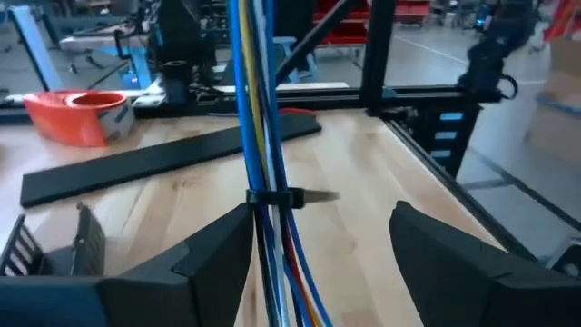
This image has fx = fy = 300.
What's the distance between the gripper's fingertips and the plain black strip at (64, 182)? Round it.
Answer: approx. 0.36 m
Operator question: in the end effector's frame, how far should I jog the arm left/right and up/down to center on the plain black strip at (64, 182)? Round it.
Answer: left by 0.28 m, down by 0.08 m
